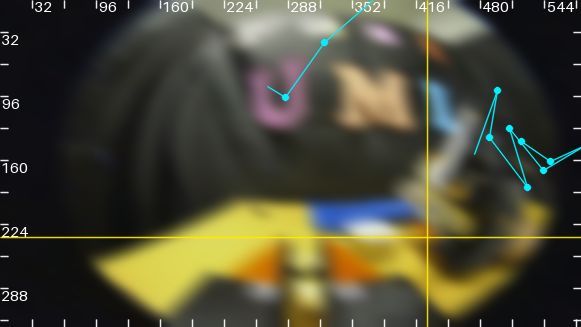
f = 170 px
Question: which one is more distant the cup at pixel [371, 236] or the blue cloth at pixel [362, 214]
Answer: the blue cloth

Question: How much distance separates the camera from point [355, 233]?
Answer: 24 centimetres

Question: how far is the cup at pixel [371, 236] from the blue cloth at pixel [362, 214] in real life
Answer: 18 centimetres

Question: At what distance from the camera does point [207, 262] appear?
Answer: 21 centimetres

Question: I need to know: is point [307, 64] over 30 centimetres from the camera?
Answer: yes

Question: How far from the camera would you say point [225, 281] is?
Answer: 7 centimetres

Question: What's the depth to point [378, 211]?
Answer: 39 centimetres

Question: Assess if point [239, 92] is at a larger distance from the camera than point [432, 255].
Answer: yes

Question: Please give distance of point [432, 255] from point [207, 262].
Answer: 39 centimetres

